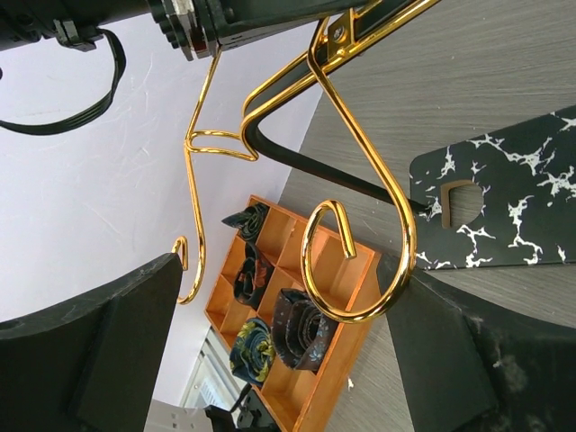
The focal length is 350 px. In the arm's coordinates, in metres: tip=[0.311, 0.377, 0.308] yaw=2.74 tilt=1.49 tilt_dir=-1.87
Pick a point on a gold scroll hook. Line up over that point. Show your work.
Gold scroll hook: at (394, 290)
Where the gripper would land: (538, 353)
Error right in the picture ≈ 0.038 m, ignoring height (the point only appears left of the landing spot because of the viewpoint)
Error up in the picture ≈ -0.019 m, ignoring height (the point only appears above the landing spot because of the viewpoint)
Picture right, in the arm's axes = (cos(yaw), sin(yaw)) = (cos(2.74), sin(2.74)) = (-0.920, 0.391)
Picture up, in the arm's axes = (-sin(yaw), cos(yaw)) = (-0.391, -0.920)
Move = error right × picture right + error up × picture up = 0.038 × (-0.920, 0.391) + (-0.019) × (-0.391, -0.920) = (-0.028, 0.032) m
Target = tip + move = (0.311, 0.377) + (-0.028, 0.032) = (0.283, 0.409) m
Distance to move = √((-0.028)² + 0.032²) = 0.043 m
Already lined up (within 0.02 m)? 0.043 ≥ 0.02, so no
